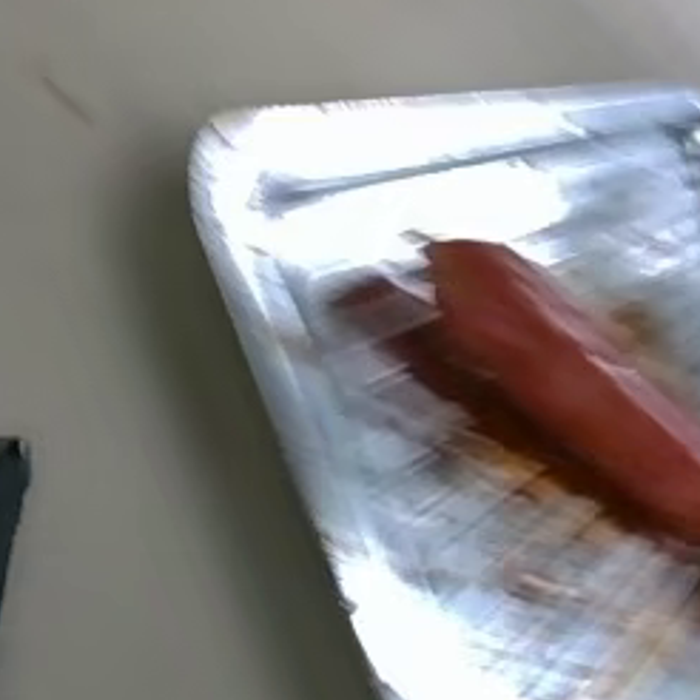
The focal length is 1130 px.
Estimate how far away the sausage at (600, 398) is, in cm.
17.2
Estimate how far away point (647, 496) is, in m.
0.182
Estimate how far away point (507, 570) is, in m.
0.160
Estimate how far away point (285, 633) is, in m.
0.124
